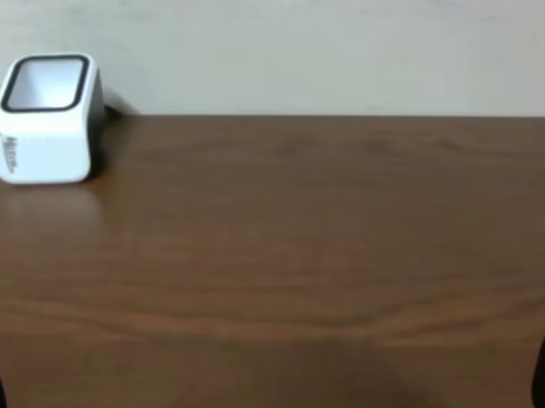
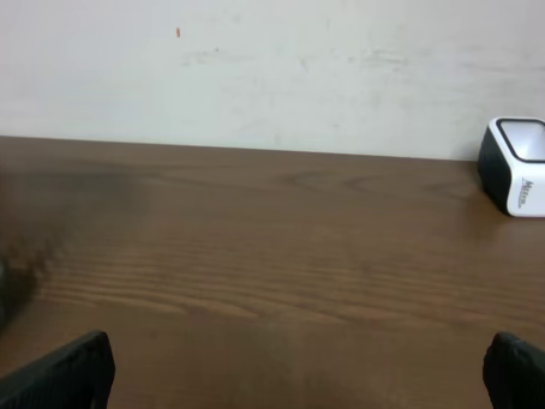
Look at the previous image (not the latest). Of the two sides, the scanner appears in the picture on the left.
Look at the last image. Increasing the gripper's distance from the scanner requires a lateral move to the left.
